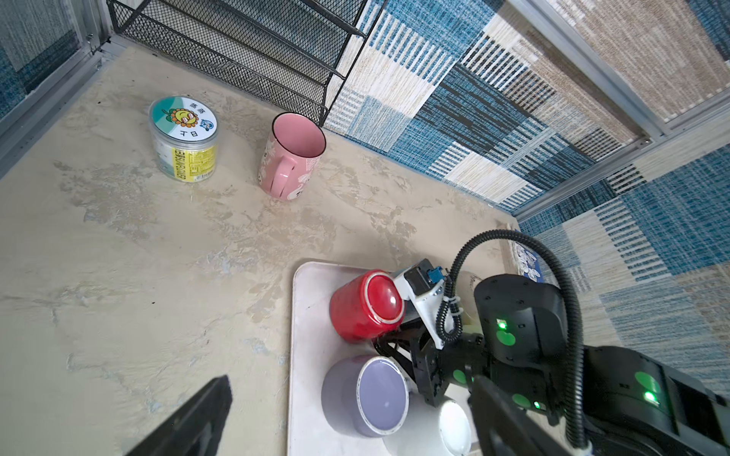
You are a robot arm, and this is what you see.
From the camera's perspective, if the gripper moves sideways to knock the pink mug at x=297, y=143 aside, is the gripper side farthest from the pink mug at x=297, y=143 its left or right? right
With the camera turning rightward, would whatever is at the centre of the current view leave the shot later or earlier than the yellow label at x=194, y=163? later
